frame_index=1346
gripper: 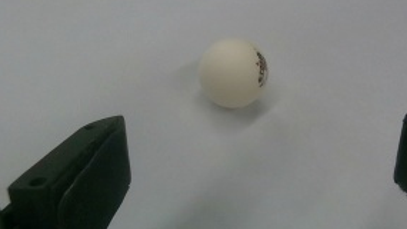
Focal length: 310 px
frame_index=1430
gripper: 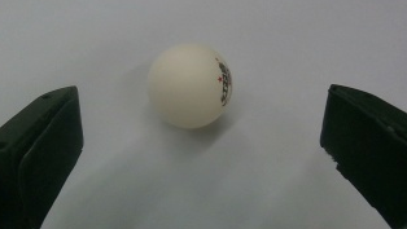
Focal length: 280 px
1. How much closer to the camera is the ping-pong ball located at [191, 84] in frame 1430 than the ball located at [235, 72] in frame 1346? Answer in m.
0.046
